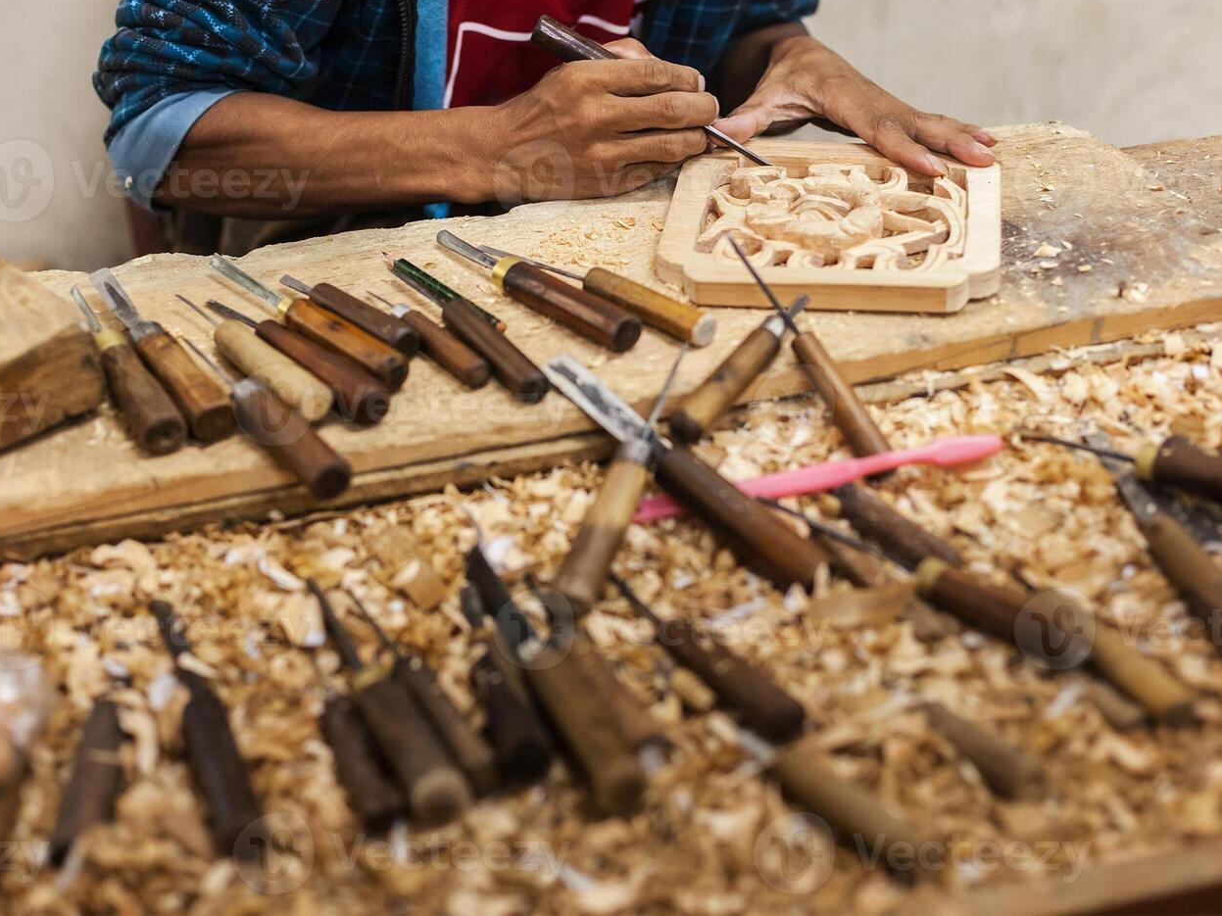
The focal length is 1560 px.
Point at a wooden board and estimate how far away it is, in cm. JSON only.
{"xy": [838, 277], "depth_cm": 82.6}
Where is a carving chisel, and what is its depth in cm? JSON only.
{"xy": [634, 300], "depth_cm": 81.9}
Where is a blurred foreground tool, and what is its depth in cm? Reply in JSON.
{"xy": [215, 752], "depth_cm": 62.7}
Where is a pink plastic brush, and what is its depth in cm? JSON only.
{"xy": [843, 473], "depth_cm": 73.6}
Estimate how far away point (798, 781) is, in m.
0.606
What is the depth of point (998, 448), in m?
0.748
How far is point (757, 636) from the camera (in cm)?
67.6
